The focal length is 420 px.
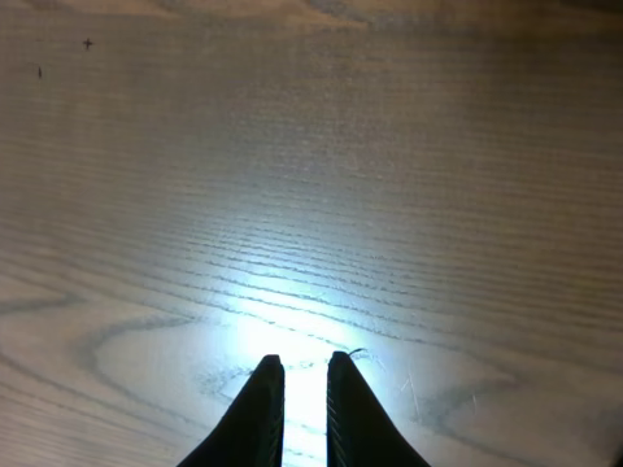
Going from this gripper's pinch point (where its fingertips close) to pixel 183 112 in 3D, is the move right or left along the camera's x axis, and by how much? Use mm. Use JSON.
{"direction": "left", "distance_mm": 72}

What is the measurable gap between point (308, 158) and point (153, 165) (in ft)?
0.31

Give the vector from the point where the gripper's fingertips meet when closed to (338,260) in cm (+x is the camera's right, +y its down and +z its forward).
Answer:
(1.6, -1.9, 14.6)

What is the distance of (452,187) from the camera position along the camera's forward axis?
0.22 meters

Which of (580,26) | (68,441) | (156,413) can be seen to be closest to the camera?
(580,26)

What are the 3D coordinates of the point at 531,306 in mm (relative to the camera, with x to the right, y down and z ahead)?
(118, 39, 227)

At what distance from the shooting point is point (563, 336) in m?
0.23

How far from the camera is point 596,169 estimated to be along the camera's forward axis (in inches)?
8.16

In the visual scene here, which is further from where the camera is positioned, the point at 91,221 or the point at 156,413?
the point at 156,413

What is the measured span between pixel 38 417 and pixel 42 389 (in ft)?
0.08

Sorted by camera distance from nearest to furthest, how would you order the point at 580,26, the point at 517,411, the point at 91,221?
the point at 580,26, the point at 517,411, the point at 91,221

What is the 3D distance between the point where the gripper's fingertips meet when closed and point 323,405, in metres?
0.18

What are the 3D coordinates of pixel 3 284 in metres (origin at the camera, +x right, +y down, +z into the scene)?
(-0.216, 0.036, 0.290)

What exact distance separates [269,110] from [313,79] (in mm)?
29

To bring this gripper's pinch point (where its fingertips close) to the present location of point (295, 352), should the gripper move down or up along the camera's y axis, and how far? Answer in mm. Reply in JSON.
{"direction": "down", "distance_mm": 38}

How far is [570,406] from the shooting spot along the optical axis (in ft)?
0.77

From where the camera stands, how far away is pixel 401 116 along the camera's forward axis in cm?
21.9

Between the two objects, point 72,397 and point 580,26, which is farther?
point 72,397

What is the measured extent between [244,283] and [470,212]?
135 mm

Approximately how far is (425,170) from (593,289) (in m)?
0.11

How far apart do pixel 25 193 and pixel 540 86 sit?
1.015 feet

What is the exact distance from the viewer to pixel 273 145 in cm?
23.4

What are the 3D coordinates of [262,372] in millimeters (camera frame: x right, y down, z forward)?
(-10, 27, 82)

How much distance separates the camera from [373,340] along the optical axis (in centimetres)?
24.7

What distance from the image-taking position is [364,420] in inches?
2.54

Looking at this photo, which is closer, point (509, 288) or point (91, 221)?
point (509, 288)

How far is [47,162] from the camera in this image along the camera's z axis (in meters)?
0.26
